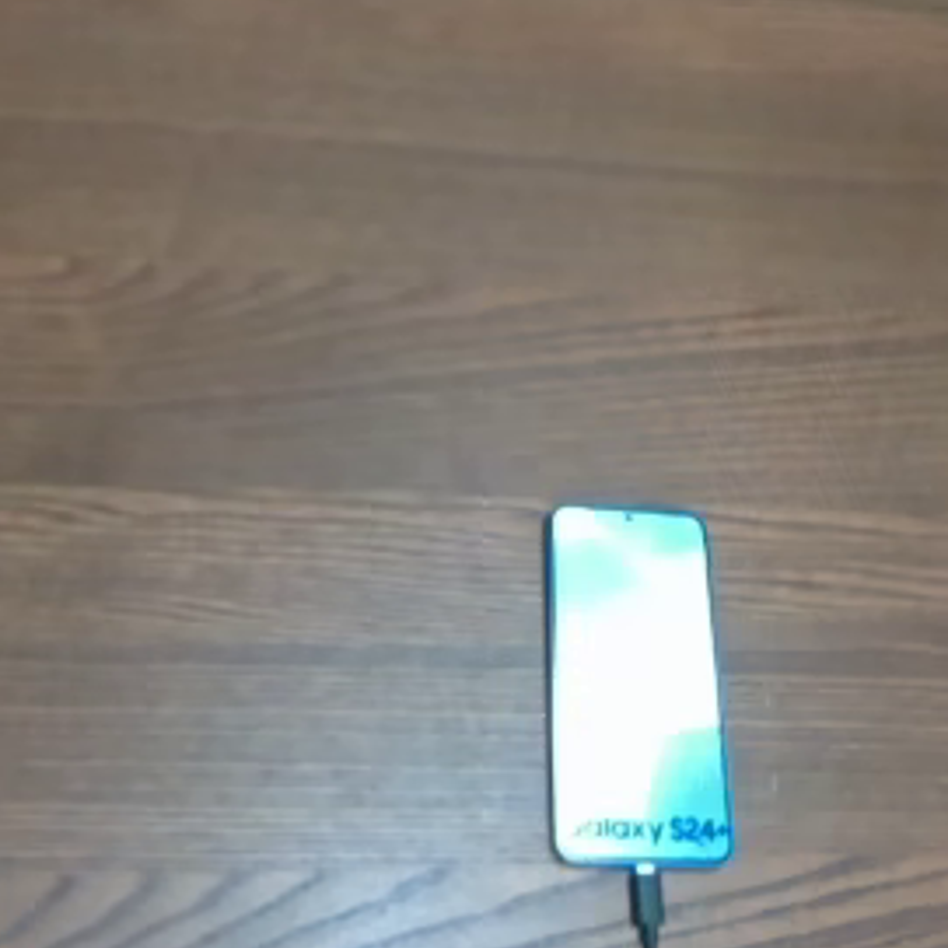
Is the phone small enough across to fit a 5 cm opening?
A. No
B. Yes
A
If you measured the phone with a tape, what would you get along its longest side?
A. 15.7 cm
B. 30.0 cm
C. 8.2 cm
A
